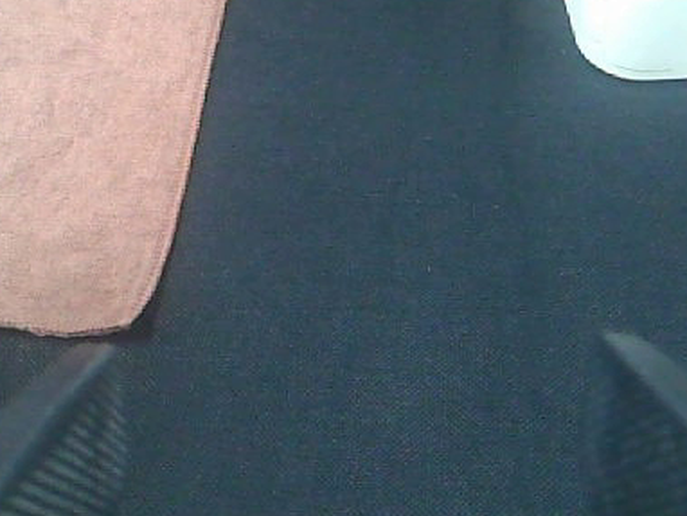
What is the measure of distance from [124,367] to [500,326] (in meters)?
0.16

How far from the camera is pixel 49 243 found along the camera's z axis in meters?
0.42

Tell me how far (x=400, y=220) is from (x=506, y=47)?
130 mm

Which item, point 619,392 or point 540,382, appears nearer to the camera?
point 619,392

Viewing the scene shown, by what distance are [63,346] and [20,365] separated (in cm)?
1.9

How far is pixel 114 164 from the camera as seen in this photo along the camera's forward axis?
0.44 m

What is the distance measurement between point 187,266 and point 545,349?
0.529 feet

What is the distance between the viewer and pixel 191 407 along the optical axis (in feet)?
1.22

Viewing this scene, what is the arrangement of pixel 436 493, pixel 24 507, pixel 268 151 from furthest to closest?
pixel 268 151 > pixel 436 493 > pixel 24 507

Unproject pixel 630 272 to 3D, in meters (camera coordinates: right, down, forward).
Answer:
(0.126, 0.006, 0.399)

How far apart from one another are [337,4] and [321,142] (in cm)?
10.5

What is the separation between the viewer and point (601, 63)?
0.46 metres

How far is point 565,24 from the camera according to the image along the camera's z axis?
488 millimetres

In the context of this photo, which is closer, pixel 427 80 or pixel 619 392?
pixel 619 392

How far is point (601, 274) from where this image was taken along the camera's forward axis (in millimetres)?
399

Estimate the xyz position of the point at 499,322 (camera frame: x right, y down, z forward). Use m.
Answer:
(0.066, 0.027, 0.388)

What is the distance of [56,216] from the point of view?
428 mm

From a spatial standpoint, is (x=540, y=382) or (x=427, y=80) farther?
(x=427, y=80)

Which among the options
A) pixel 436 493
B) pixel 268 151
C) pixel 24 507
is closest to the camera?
pixel 24 507

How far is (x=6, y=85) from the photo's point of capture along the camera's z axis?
47.8 cm

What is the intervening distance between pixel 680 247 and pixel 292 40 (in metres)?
0.23

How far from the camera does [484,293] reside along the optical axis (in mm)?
397

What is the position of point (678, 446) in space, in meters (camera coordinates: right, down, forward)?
(0.034, 0.019, 0.095)
